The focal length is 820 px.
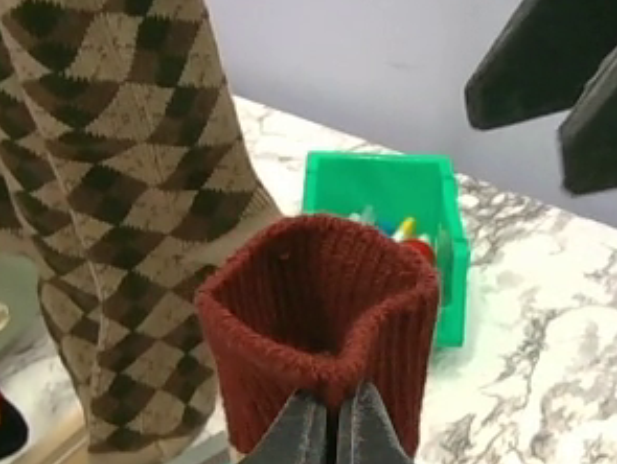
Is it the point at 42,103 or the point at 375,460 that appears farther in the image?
the point at 42,103

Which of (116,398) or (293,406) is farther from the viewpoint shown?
(116,398)

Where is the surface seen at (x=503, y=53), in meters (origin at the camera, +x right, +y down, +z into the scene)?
(0.052, -0.047, 0.220)

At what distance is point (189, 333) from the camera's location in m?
0.395

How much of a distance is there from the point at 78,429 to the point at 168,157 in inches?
9.30

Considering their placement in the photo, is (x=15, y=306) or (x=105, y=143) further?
(x=15, y=306)

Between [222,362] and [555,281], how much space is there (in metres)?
0.581

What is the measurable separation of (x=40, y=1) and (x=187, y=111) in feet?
0.233

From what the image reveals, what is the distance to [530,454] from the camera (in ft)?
1.717

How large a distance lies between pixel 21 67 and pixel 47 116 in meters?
0.020

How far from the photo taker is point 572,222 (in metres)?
0.761

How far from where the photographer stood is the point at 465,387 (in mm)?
575

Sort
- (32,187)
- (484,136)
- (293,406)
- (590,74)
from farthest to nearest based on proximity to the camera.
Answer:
1. (484,136)
2. (32,187)
3. (590,74)
4. (293,406)

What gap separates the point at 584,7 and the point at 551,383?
1.354 ft

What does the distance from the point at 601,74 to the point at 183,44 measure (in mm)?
167

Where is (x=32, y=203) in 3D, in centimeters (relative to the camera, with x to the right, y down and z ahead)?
(-11.1, -1.1, 34.2)

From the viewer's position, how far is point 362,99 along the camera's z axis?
91.5 centimetres

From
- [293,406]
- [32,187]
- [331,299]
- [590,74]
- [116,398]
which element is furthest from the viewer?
[116,398]

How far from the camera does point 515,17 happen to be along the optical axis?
22.2cm

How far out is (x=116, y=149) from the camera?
0.303 metres

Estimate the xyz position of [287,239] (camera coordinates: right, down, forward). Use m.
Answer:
(-0.004, 0.002, 0.173)

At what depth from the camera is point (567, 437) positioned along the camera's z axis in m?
0.536

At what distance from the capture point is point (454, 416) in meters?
0.550
